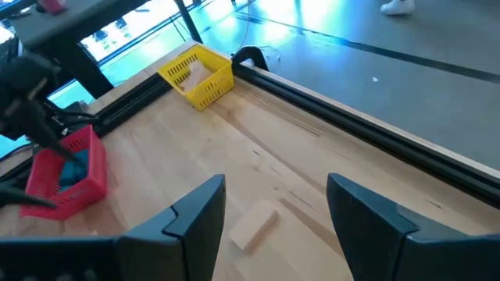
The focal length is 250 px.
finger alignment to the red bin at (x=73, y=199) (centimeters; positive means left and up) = [30.0, -17.2]
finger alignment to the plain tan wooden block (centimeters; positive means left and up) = [0.5, -13.8]
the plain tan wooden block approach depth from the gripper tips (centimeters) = 15.5
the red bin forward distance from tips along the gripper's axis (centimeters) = 24.5
